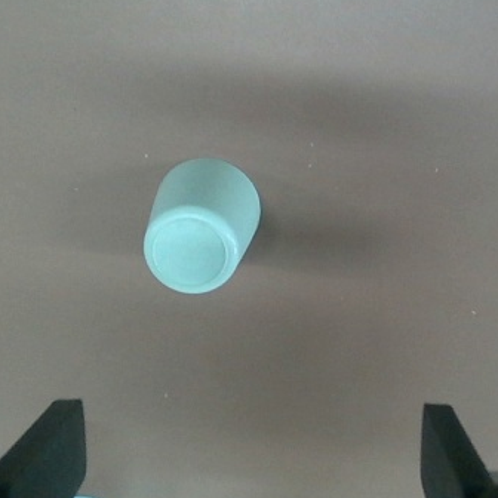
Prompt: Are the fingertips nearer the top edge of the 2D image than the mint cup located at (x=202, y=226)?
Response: No.

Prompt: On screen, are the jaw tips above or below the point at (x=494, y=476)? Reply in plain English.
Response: The jaw tips appear above the point at (x=494, y=476) in the picture.

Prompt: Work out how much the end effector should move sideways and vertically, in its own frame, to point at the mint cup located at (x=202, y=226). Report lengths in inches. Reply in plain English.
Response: Move 1.7 in to the left and 1.2 in up.

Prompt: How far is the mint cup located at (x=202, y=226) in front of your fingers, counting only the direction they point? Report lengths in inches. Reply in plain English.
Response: 6.8 in ahead.

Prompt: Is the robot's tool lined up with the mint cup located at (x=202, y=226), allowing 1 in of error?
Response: No.

